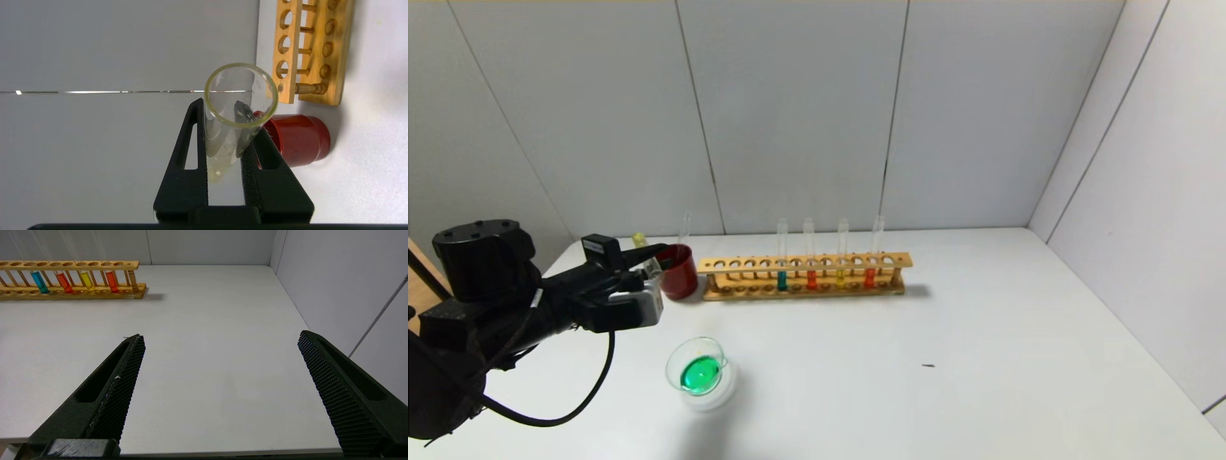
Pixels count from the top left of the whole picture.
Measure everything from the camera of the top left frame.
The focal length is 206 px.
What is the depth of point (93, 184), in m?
0.430
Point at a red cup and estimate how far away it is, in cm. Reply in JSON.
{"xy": [296, 141], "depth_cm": 27.0}
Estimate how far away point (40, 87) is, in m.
0.372
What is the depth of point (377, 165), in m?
0.238
